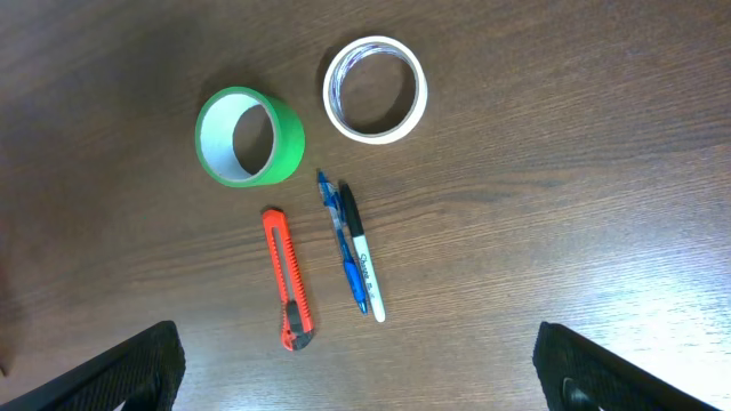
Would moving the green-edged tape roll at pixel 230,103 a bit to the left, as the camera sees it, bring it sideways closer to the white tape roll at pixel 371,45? no
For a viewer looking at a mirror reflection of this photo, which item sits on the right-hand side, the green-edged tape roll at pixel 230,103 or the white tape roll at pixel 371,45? the green-edged tape roll
